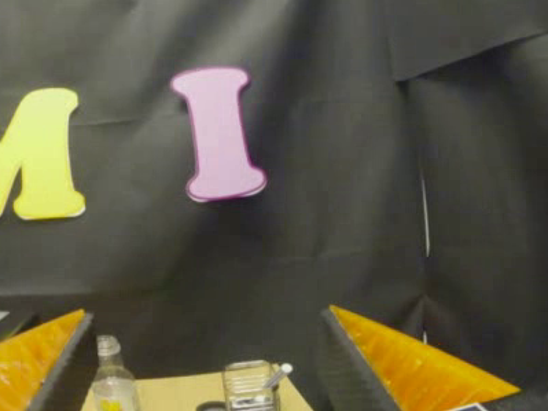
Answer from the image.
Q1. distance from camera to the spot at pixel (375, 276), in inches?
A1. I'd estimate 39.0 in.

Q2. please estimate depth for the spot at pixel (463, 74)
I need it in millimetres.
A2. That's 835 mm.

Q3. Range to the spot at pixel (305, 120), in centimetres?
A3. Estimated at 96.5 cm.

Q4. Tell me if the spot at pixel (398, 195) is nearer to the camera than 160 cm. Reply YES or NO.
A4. YES.

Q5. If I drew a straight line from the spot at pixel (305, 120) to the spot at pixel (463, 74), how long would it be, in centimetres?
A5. ~36.9 cm

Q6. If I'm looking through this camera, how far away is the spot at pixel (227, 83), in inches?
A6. Approximately 36.0 in.

